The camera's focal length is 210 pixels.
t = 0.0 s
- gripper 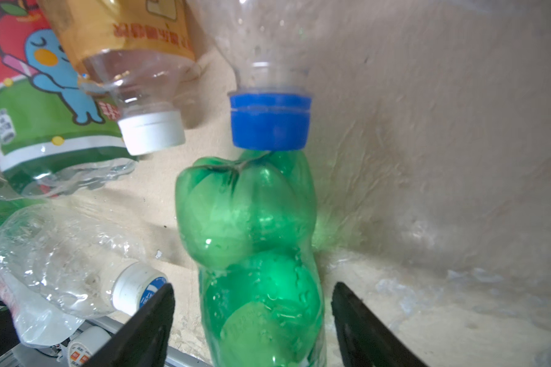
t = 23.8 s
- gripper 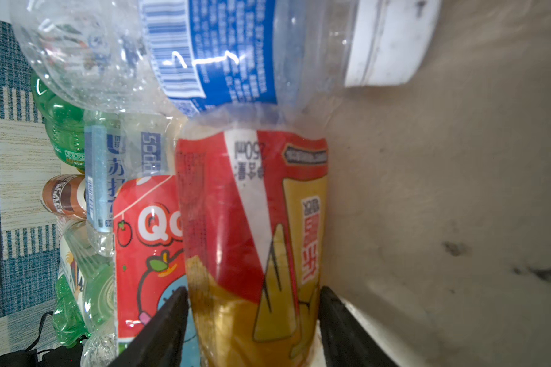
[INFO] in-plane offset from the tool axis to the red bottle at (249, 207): left 0 centimetres / up 5 centimetres
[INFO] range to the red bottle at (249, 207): 6 centimetres
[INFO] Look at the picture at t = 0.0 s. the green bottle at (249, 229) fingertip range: 4 centimetres
